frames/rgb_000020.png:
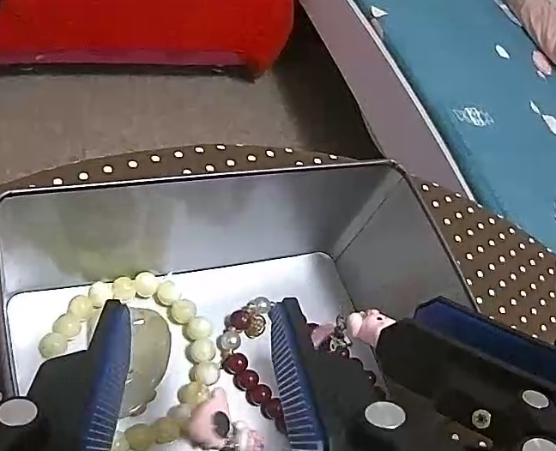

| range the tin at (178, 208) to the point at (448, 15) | 47 inches. |
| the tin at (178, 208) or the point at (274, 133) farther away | The point at (274, 133). |
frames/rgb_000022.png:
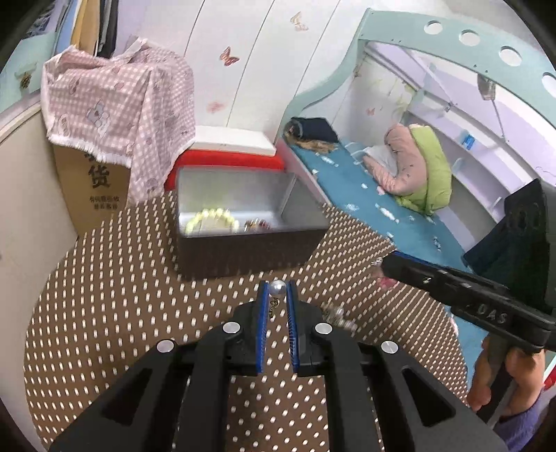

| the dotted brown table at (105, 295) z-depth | 6 inches. |
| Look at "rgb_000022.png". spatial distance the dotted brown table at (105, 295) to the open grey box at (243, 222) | 7 inches. |
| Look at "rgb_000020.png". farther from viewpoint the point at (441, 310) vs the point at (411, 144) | The point at (411, 144). |
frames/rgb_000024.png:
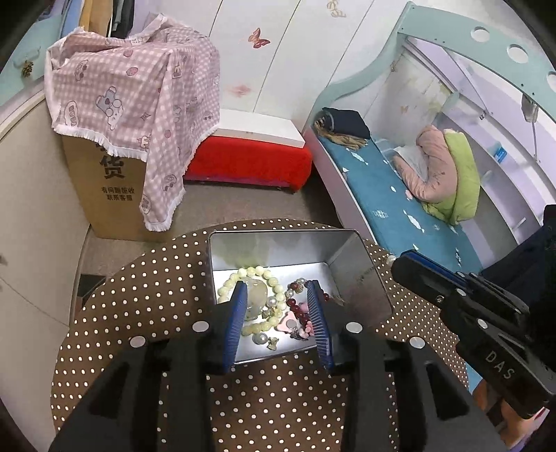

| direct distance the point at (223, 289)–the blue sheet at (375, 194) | 40 inches. |
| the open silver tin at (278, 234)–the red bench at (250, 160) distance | 42 inches. |
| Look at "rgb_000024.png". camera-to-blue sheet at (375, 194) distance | 40 inches. |
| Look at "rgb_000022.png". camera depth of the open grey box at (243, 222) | 11 inches. |
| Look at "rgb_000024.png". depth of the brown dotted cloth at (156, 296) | 7 inches. |
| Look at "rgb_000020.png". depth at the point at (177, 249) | 8 inches. |
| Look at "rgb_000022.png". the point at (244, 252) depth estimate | 7 inches. |
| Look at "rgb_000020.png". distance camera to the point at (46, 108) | 44 inches. |
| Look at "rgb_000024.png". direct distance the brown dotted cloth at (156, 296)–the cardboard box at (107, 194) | 30 inches. |
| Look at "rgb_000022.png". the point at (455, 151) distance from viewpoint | 46 inches. |
